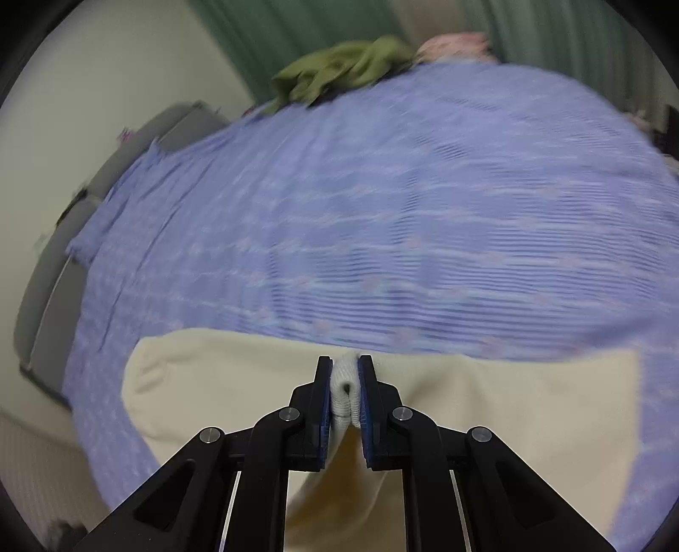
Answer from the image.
The surface at x=335, y=193 lies at roughly 367 millimeters from the camera.
The surface at x=371, y=497 is at a depth of 96 millimeters.
When the surface at x=493, y=179 and the surface at x=534, y=121 are compared by distance to the camera, the closer is the surface at x=493, y=179.
How much farther the surface at x=515, y=111 is than the surface at x=509, y=275 from the camera: 151 millimeters.
Seen from the camera, the surface at x=420, y=137 lies at a depth of 381 millimeters.
The direct distance between the surface at x=534, y=121 and the surface at x=335, y=193 works out to 431 millimeters.
